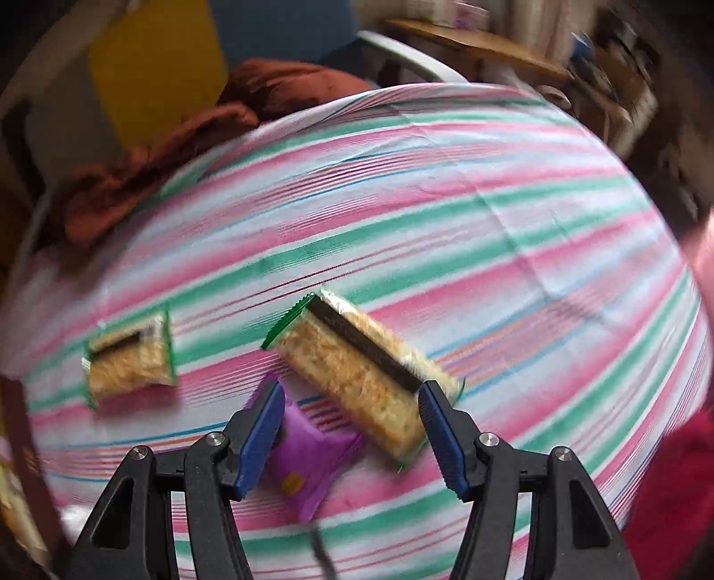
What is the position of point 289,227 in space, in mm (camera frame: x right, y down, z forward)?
(-47, -64, 199)

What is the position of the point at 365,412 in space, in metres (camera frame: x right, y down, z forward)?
(0.007, 0.051, 0.133)

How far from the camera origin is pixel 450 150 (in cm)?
22.7

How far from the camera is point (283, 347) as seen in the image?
5.88 inches

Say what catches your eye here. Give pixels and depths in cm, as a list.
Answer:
- long cracker pack [357, 375]: 13.9 cm
- striped tabletop [446, 201]: 20.2 cm
- purple snack pouch [308, 460]: 11.8 cm

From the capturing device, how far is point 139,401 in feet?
0.495

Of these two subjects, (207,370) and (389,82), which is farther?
(389,82)

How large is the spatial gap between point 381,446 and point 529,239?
19.3 cm

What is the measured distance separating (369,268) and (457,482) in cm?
14.4

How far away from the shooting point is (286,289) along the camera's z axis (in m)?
0.181

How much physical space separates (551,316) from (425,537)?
17.0 centimetres

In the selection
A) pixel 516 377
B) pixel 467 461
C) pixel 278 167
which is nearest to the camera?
pixel 467 461

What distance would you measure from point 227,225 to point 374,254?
124mm

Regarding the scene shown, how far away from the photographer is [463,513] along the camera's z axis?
119 mm

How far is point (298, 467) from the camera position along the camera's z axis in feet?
0.378

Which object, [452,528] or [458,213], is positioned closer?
[452,528]

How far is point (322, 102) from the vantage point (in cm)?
33.9

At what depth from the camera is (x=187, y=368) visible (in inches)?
6.36
